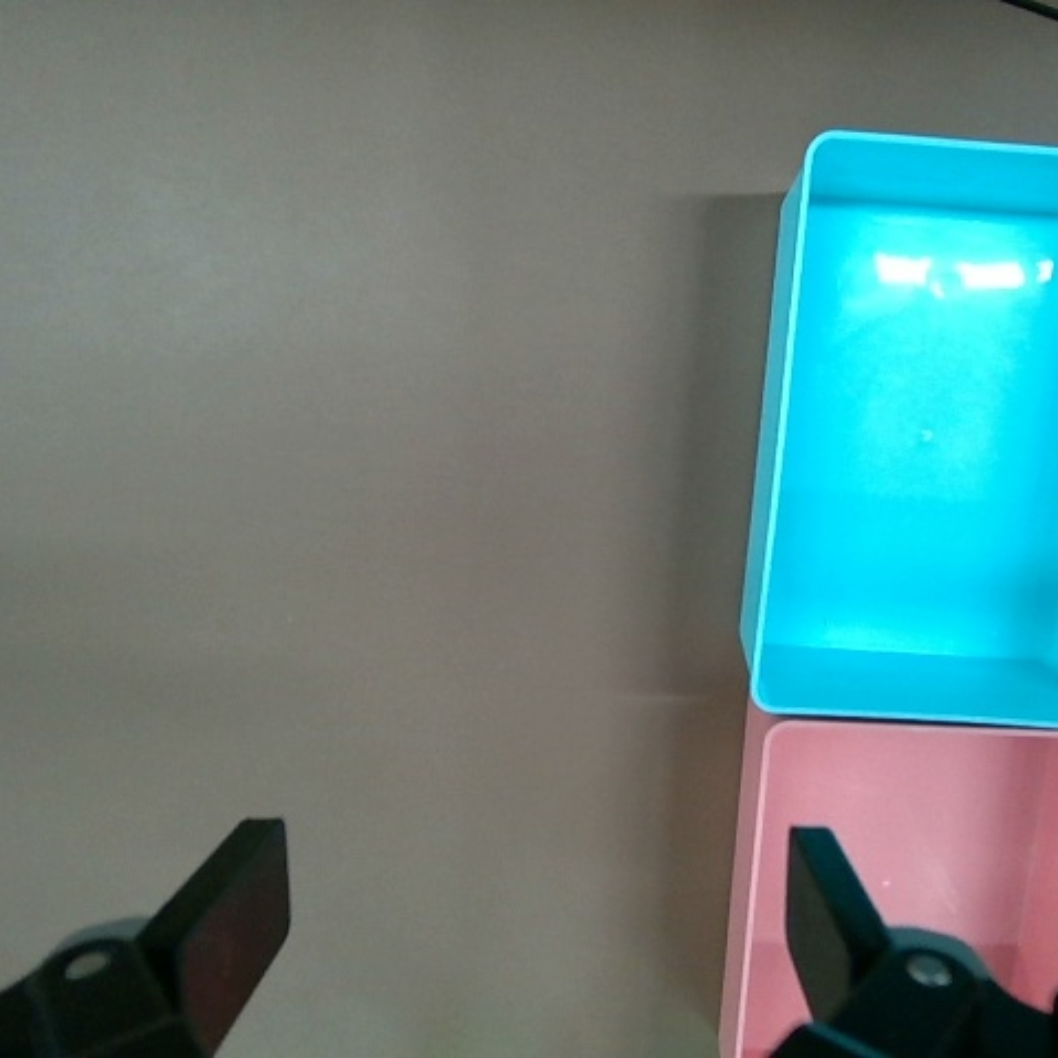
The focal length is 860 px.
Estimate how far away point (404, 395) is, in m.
0.561
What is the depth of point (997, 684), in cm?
55.4
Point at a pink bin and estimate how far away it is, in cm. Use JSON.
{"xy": [999, 838], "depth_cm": 61.7}
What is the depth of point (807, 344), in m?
0.559
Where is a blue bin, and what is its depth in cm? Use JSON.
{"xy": [1003, 318], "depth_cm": 55.5}
